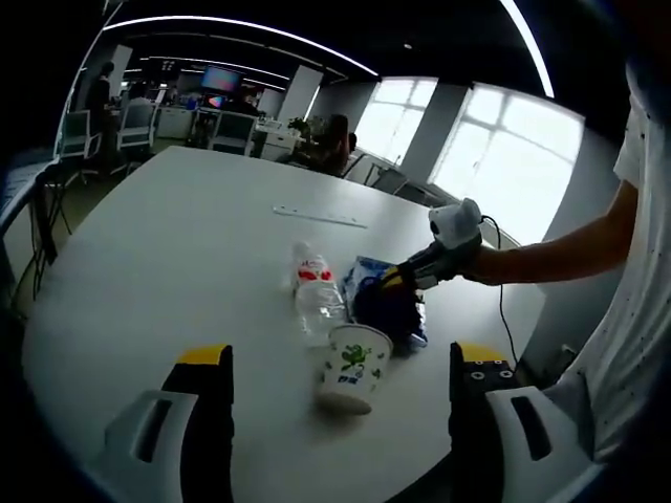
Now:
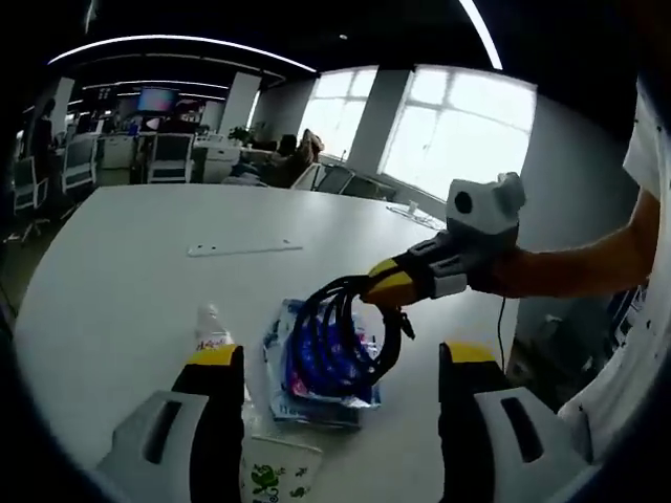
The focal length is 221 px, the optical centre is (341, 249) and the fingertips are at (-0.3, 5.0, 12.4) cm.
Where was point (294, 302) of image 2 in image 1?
[365, 259]
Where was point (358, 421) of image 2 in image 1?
[410, 348]
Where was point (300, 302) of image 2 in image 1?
[370, 260]
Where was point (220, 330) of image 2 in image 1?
[318, 258]
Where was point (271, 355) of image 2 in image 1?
[348, 289]
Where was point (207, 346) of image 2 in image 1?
[310, 265]
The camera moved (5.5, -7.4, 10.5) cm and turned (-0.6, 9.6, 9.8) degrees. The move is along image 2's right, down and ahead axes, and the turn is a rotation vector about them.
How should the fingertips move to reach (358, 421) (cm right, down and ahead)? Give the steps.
In image 1: (410, 348)
Lens distortion: too large to triangulate
Depth by eye: about 20.0 cm
Right of the camera: about 1.9 cm
Down from the camera: about 20.1 cm
From the fingertips = (right, down, depth) - fingertips = (1.9, 20.1, 20.0) - (-0.3, 5.0, 12.4) = (2.2, 15.1, 7.6) cm
Between the fingers? no
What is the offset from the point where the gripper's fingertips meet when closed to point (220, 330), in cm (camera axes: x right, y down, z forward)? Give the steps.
In image 1: (318, 258)
Lens distortion: too large to triangulate
Depth by eye: about 21.9 cm
Right of the camera: about -14.2 cm
Down from the camera: about 9.5 cm
From the fingertips = (right, down, depth) - fingertips = (-14.2, 9.5, 21.9) - (-0.3, 5.0, 12.4) = (-13.9, 4.5, 9.5) cm
Between the fingers? no
